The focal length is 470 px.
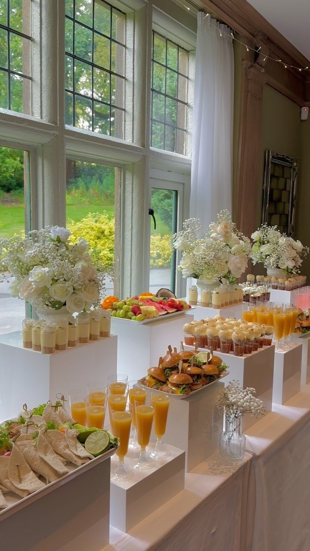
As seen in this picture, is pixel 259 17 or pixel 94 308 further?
pixel 259 17

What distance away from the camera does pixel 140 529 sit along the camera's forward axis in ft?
4.18

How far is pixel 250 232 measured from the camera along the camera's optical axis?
504 cm

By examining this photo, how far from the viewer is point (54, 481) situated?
1.03 meters

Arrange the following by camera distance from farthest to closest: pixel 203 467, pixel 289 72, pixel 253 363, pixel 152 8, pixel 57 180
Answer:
1. pixel 289 72
2. pixel 152 8
3. pixel 57 180
4. pixel 253 363
5. pixel 203 467

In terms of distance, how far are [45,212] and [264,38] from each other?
3.25 meters

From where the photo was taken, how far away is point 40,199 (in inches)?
119

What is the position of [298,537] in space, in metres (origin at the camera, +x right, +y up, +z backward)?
(0.63, -1.15, -2.07)

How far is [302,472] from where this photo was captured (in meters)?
2.09

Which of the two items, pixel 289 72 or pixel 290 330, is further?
pixel 289 72

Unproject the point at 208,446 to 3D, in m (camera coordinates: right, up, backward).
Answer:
(0.19, -0.61, -1.68)

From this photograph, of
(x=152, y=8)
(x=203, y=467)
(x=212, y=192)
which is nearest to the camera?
(x=203, y=467)

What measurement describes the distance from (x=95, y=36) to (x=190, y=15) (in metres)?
1.12

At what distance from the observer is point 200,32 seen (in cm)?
405

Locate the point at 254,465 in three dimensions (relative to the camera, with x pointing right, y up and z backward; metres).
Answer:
(0.36, -0.69, -1.72)

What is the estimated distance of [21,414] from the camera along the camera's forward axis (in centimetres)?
129

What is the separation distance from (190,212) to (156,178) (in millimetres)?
419

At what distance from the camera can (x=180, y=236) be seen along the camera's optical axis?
318 cm

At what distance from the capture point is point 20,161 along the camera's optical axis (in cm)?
296

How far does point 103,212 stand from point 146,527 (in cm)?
269

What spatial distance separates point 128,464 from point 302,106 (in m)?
5.85

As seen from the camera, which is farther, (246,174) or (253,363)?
(246,174)

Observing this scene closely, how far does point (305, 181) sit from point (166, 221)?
2.79m
